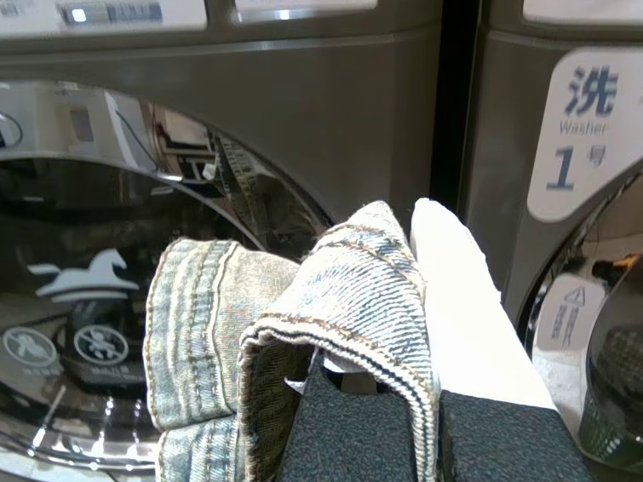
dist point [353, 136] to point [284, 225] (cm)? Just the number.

10.6

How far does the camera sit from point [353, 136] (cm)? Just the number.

44.6

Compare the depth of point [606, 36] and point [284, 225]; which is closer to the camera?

point [606, 36]

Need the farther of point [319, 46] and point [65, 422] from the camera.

point [65, 422]

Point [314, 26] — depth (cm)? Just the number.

39.2

